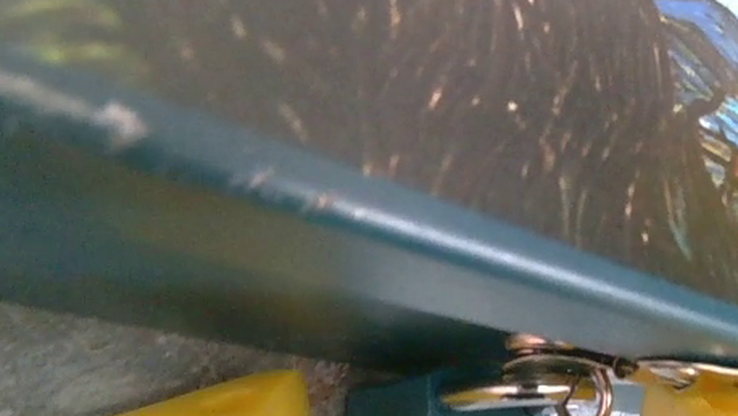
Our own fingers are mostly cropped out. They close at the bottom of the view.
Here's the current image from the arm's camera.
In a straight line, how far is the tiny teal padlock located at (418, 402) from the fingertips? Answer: 8 mm
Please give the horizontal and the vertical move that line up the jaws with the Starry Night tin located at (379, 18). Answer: left by 6 mm, then up by 63 mm
